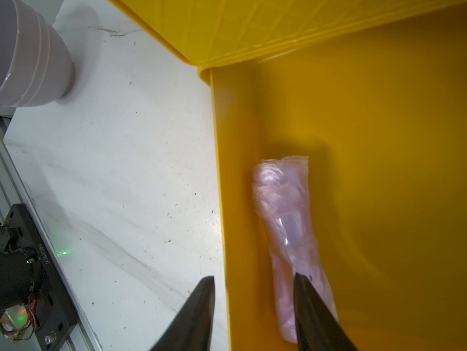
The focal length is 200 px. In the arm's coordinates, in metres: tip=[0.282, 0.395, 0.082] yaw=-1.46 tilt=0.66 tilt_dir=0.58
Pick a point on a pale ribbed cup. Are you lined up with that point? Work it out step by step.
Pale ribbed cup: pixel (25, 54)
Going straight down, the gripper lands at: (270, 268)
Gap right in the picture ~ -0.269 m
Gap up in the picture ~ 0.185 m
Picture right, in the arm's axes = (cos(yaw), sin(yaw)) = (cos(-1.46), sin(-1.46)) = (0.111, -0.994)
Picture up, in the arm's axes = (-sin(yaw), cos(yaw)) = (0.994, 0.111)
Move = gap right * picture right + gap up * picture up = -0.269 * (0.111, -0.994) + 0.185 * (0.994, 0.111) = (0.154, 0.288) m
Target = tip + move = (0.282, 0.395) + (0.154, 0.288) = (0.436, 0.683) m
Distance to move = sqrt(0.154**2 + 0.288**2) = 0.327 m
Lined up (within 0.02 m)? 0.327 >= 0.02, so no
